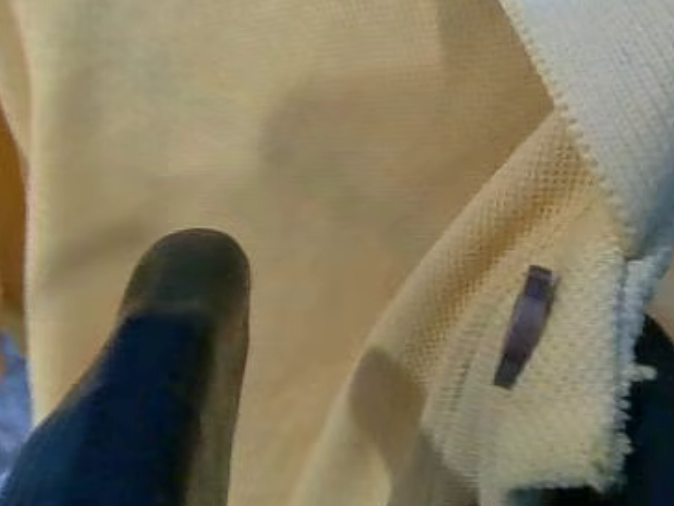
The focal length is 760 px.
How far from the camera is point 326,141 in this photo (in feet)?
0.457

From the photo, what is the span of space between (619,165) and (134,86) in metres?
0.121

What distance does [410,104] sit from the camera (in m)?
0.125

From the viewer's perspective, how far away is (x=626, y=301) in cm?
6.2

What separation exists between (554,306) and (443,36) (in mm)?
62

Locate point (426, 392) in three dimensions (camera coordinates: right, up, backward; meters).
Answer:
(0.013, -0.021, -0.112)

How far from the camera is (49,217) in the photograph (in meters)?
0.189

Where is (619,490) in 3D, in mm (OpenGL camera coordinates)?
(22, -18, -58)

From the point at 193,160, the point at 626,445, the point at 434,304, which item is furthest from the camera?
the point at 193,160

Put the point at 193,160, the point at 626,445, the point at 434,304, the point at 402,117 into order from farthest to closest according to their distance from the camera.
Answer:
the point at 193,160, the point at 402,117, the point at 434,304, the point at 626,445

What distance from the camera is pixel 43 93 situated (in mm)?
167

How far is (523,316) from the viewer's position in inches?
2.68

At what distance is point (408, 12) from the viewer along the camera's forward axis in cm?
11.7

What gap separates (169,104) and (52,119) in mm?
32

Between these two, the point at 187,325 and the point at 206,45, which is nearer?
the point at 187,325

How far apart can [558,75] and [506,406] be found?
0.099 ft

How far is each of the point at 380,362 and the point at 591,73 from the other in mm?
65

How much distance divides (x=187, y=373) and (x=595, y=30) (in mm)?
48

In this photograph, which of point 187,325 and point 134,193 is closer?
point 187,325

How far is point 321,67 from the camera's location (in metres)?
0.132

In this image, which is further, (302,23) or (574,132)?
(302,23)

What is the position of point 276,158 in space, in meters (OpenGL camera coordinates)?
(-0.012, 0.019, -0.149)

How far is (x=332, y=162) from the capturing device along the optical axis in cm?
14.1
